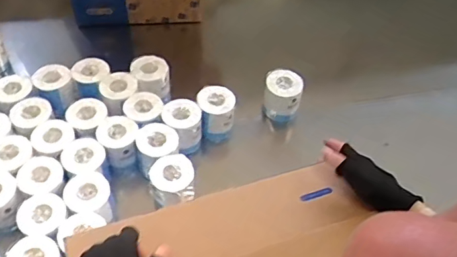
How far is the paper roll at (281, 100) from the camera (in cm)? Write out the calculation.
Opposite edges: (283, 68), (283, 125)
True size ≈ 15.8 cm
Size in the image = 125 - 68 = 57 px
Focal length ≈ 470 px
Depth = focal length · true size / size in the image = 470 · 15.8 / 57 = 130.3 cm
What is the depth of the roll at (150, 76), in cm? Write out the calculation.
Opposite edges: (163, 58), (163, 102)
True size ≈ 11.9 cm
Size in the image = 102 - 58 = 44 px
Depth = focal length · true size / size in the image = 470 · 11.9 / 44 = 127.1 cm
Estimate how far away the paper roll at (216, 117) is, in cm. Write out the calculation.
Opposite edges: (216, 85), (216, 142)
True size ≈ 15.0 cm
Size in the image = 142 - 85 = 57 px
Depth = focal length · true size / size in the image = 470 · 15.0 / 57 = 123.7 cm
